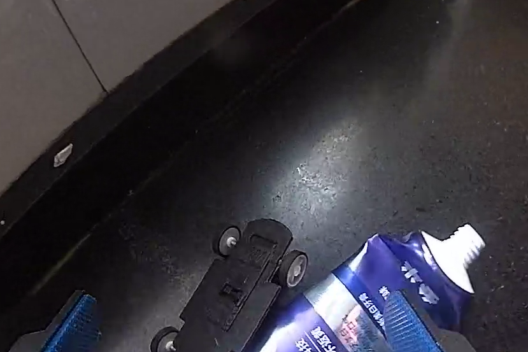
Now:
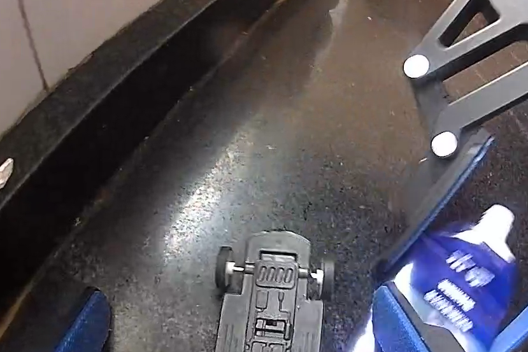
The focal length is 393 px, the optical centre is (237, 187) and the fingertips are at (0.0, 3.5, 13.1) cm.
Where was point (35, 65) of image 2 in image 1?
[93, 77]
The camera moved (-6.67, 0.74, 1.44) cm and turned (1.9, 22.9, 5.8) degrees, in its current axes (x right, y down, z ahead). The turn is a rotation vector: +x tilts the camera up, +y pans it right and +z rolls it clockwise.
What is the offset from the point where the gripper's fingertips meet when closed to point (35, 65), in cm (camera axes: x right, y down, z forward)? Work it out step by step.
Same point in image 1: (93, 77)
Lens distortion: large, but it has little effect on this depth
With the camera's turn undone = (93, 77) rotated by (-1.9, -22.9, -5.8) degrees = (-141, 90)
Disparity in x = -141 - 35 = -176 px
Pixels from centre = -141 - 237 = -378 px
Depth = (focal length * move right - pixels from centre * move ahead) / disparity = (393 * (-6.67) - (-378) * 1.44) / (-176) = (-2621.31 - (-544.32)) / (-176) = -2076.99 / (-176) = 11.8 cm
Right of the camera ~ -6.9 cm
Down from the camera ~ -4.2 cm
From the fingertips = (right, down, depth) - fingertips = (-6.9, -4.2, 11.8) - (0.0, 3.5, 13.1) = (-6.9, -7.7, -1.3) cm
If I closed now, would that point be between the fingertips? no
